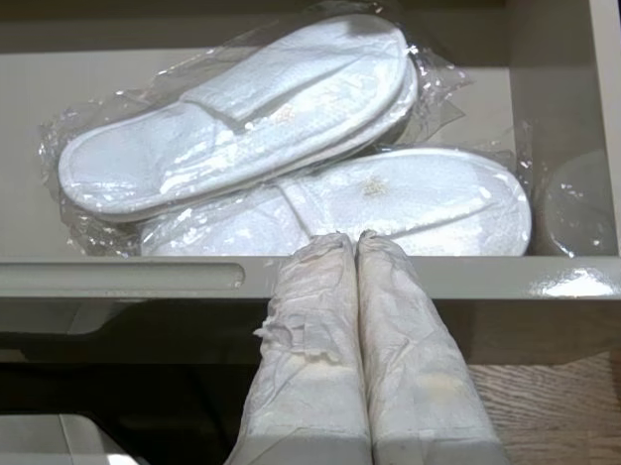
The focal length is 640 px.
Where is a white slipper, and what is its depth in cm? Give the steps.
Pixel: (270, 119)
Edges: (65, 194), (407, 56)
Apparent size = √((407 − 65)² + (194 − 56)²) = 369 px
Actual size ≈ 26.3 cm
Depth = focal length × actual size / apparent size = 640 × 26.3 / 369 = 45.6 cm
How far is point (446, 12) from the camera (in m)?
0.52
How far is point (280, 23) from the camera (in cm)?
53.1
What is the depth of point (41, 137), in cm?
51.4
